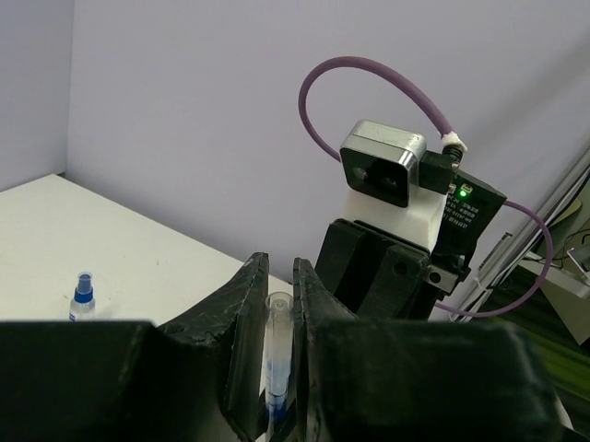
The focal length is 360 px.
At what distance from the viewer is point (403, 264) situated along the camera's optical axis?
191 millimetres

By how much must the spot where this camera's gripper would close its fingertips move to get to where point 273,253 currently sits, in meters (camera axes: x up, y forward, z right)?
(-0.053, 0.712, -0.045)

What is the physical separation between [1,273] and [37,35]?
44.8 cm

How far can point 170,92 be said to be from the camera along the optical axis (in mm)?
755

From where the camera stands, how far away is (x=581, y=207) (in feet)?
8.912

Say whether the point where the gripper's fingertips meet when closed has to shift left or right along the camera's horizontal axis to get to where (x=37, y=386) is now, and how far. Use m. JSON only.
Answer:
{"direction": "left", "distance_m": 0.016}

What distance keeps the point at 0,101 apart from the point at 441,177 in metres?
0.809

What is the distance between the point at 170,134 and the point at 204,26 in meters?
0.235

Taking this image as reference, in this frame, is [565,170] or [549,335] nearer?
[565,170]

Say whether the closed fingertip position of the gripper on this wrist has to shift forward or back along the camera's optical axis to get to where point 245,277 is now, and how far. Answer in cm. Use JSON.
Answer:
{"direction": "back", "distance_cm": 3.4}

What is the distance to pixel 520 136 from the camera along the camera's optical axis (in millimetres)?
634

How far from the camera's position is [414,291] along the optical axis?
0.618 ft

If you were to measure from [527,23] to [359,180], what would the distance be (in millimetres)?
562

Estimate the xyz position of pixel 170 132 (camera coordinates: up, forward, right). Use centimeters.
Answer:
(20.3, 79.2, -27.4)

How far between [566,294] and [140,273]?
341.0 cm

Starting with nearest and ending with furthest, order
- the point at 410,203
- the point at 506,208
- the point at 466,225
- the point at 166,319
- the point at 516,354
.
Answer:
the point at 516,354 → the point at 410,203 → the point at 466,225 → the point at 166,319 → the point at 506,208

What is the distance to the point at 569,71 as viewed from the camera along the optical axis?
0.576 metres

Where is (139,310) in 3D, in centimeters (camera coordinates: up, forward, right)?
(-15.0, 62.4, -26.9)

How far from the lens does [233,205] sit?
0.832m

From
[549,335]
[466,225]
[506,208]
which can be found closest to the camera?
[466,225]

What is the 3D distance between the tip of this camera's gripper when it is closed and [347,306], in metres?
0.081

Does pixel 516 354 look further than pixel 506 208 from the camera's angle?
No

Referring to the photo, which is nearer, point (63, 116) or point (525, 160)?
point (525, 160)

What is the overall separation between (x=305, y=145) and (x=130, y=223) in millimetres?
431

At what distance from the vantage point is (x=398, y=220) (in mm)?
213

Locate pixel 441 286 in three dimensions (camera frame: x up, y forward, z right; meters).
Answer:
(-0.034, 0.199, 0.080)

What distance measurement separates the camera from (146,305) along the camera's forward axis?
638 millimetres
